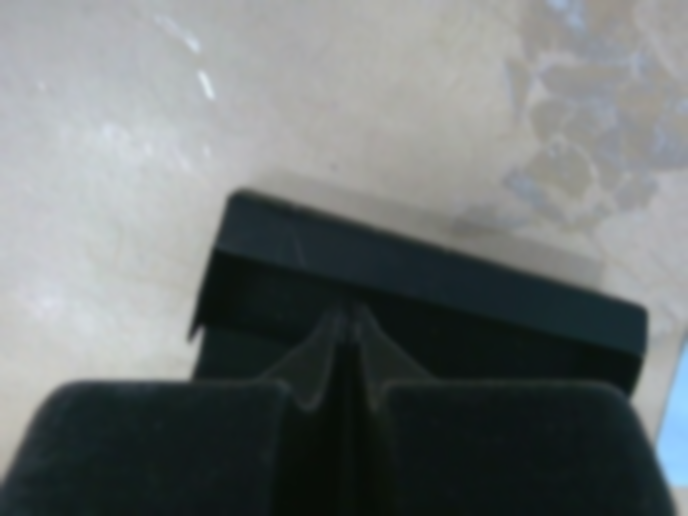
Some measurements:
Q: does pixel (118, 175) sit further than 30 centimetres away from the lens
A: no
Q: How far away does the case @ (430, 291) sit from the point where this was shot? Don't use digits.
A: fourteen centimetres
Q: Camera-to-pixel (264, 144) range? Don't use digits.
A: sixteen centimetres
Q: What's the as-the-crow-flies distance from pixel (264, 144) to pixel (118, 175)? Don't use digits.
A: five centimetres
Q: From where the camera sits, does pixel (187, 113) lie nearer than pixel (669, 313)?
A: yes
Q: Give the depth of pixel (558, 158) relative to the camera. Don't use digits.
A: seventeen centimetres
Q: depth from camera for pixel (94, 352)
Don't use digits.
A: sixteen centimetres
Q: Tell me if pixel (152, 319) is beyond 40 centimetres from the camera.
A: no
